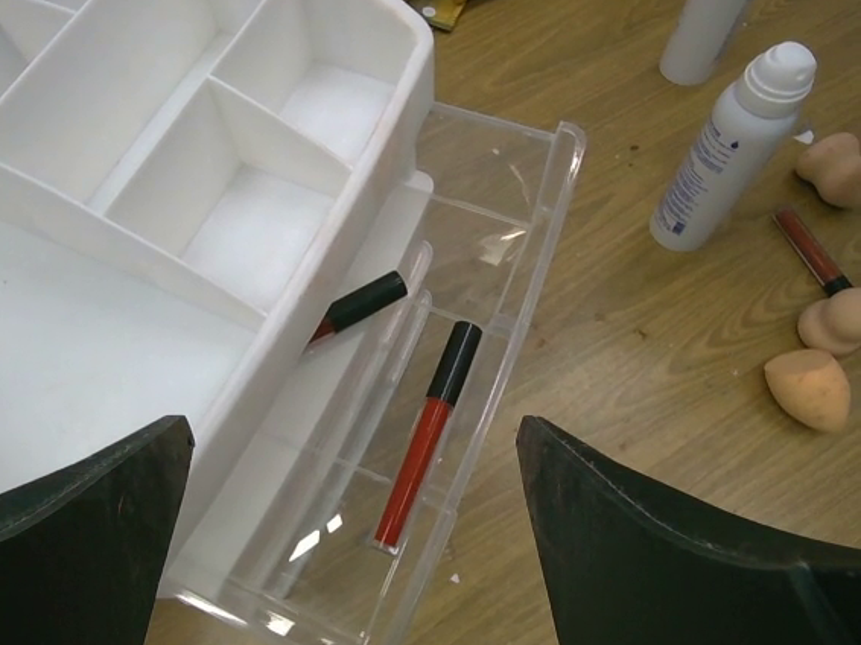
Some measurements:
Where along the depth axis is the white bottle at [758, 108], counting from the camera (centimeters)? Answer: 31.8 centimeters
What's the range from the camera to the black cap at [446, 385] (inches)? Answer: 10.0 inches
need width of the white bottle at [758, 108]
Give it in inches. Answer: 1.6 inches
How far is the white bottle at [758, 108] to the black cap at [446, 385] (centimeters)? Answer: 23.7 centimeters
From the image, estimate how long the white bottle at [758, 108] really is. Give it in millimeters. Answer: 152 millimeters
